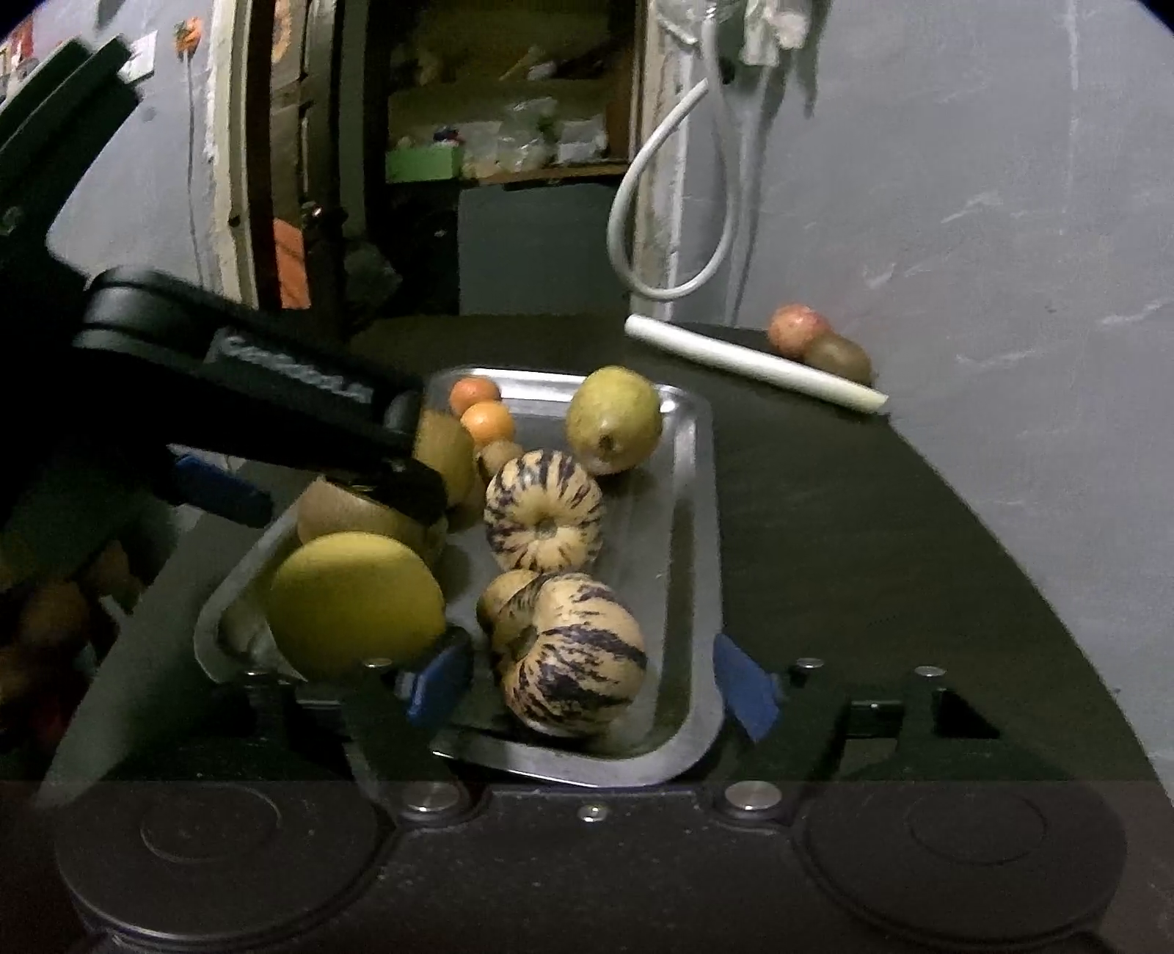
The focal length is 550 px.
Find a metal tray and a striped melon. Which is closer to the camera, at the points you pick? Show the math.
Metal tray: at (662, 564), depth ≈ 24.9 cm
Striped melon: at (544, 505), depth ≈ 20.6 cm
Depths: 20.6 < 24.9
Answer: striped melon
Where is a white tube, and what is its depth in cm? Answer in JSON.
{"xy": [780, 372], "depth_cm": 43.4}
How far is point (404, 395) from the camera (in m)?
0.114
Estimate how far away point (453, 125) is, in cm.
162.7
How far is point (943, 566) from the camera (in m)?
0.256
